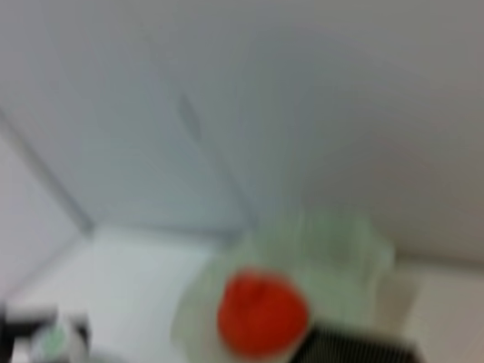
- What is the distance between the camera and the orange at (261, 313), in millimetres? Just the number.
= 472
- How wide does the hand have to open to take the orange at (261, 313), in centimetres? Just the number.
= 8.1
